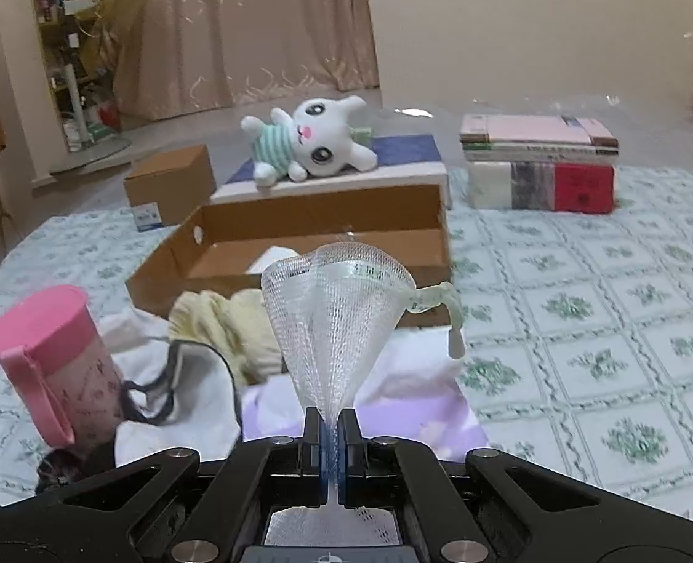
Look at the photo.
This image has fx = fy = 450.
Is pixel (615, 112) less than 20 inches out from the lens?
No
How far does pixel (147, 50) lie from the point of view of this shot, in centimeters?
201.6 centimeters
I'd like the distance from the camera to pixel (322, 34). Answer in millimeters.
1963 millimeters
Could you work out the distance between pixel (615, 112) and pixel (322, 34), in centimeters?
139.3 centimeters
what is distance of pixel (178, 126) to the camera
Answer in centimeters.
192.8 centimeters
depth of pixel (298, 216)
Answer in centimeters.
62.1 centimeters
